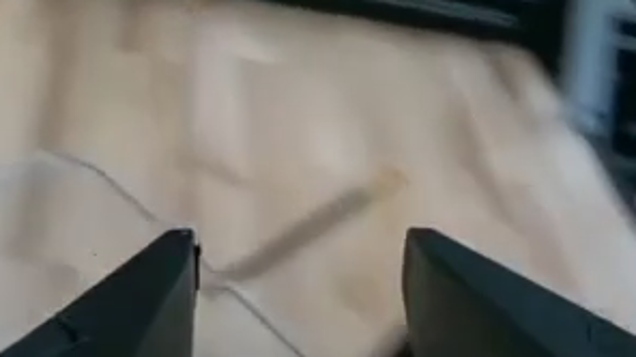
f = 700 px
Between point (145, 213) and point (151, 82), the nearer to the camera turns out to be point (145, 213).
Relative to the camera, point (542, 112) sits at a depth of 57.8 cm.
Relative to the camera, point (82, 355) sits at a depth of 6.5 cm.
The z-distance from the camera to point (211, 207) is 39.7 cm.
Of point (634, 100) and point (5, 263), the more distant from the viewpoint is point (634, 100).
